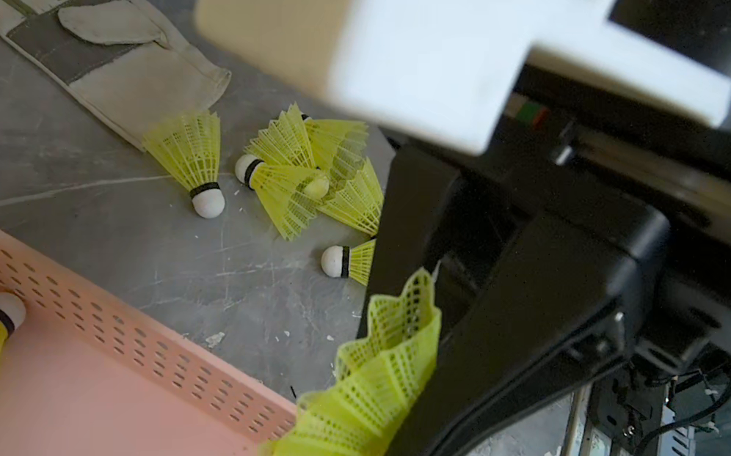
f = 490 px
camera-to-point 677,86 distance ... 3.3 inches
camera-to-point 459,28 distance ... 1.9 inches
depth to point 462,441 ... 4.2 inches
